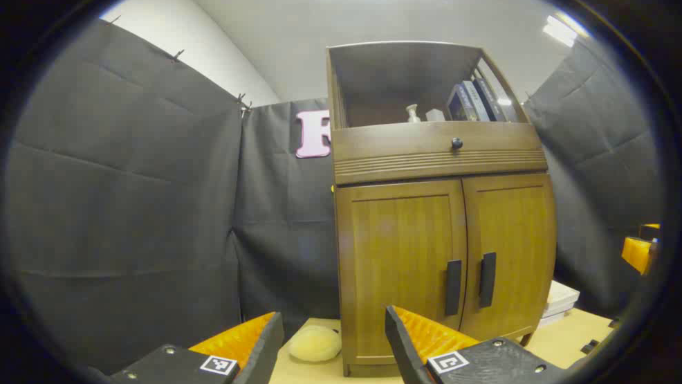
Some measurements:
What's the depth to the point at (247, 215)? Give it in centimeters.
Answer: 71.9 centimeters
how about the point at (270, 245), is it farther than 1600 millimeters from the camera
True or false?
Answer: False
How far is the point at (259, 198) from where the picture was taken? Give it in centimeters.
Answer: 72.7 centimeters
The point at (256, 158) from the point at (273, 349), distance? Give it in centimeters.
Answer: 75.0 centimeters
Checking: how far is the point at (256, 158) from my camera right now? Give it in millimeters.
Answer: 748 millimeters
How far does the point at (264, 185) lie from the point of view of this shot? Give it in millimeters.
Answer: 735 millimeters
